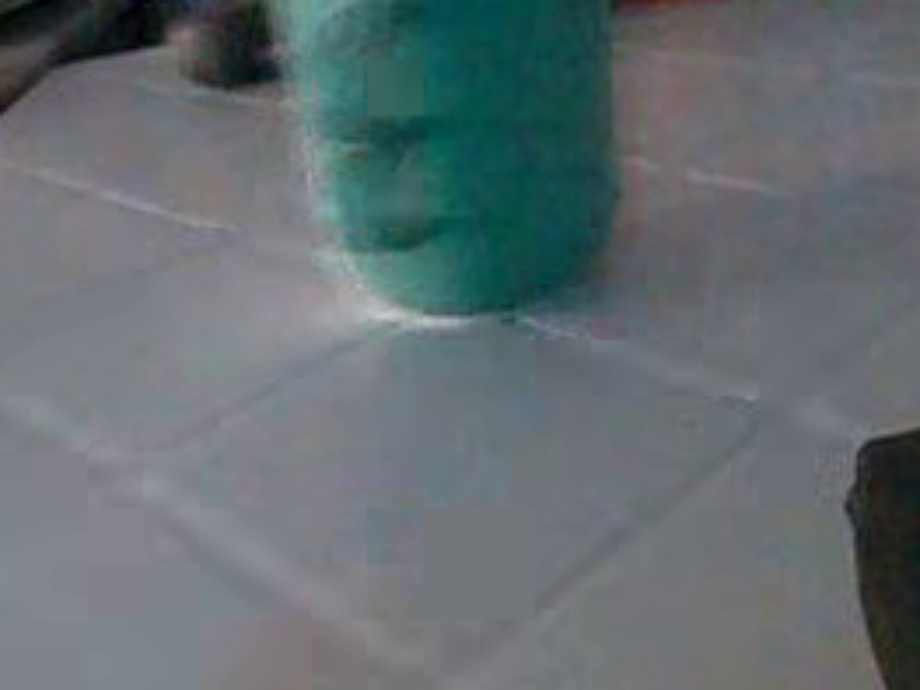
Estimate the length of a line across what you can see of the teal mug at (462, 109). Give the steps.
Physical size ≈ 7.3 cm
Endpoints: (305, 133), (610, 87)
Size in pixels = √((610 - 305)² + (133 - 87)²) = 308 px
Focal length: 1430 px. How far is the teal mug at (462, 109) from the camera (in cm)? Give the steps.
Distance = focal length · physical size / size in pixels = 1430 · 7.3 / 308 = 33.9 cm
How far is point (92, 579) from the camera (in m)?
0.281
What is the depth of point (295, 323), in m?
0.382
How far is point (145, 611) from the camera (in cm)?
26.6
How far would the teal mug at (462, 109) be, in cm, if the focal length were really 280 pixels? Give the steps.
Distance = focal length · physical size / size in pixels = 280 · 7.3 / 308 = 6.6 cm
